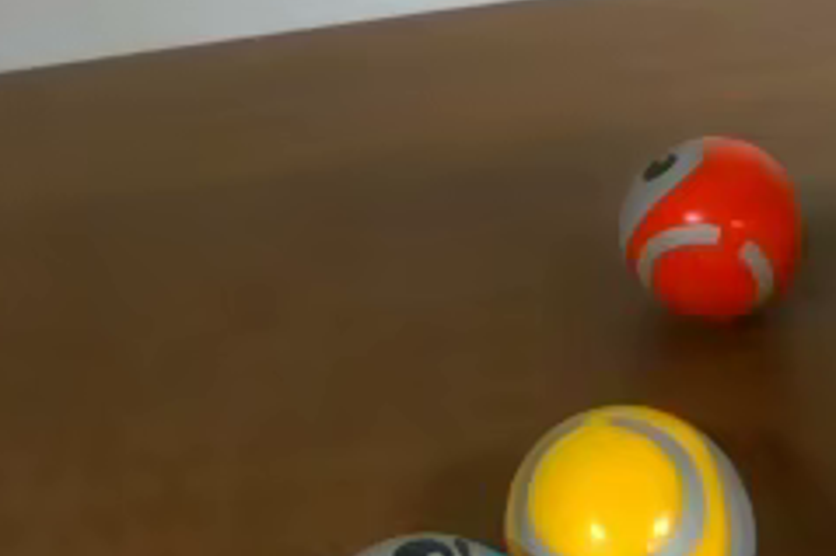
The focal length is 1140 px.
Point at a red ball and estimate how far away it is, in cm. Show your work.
Location: (708, 225)
Endpoints: (650, 290), (774, 166)
Span in pixels = √((774 - 650)² + (290 - 166)²) = 175 px
Physical span ≈ 5.5 cm
Depth = focal length · physical span / span in pixels = 1140 · 5.5 / 175 = 35.8 cm
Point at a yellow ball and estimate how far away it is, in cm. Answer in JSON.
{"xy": [627, 498], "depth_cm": 25.0}
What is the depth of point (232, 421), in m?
0.37
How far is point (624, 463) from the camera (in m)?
0.25
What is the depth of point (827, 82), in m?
0.51
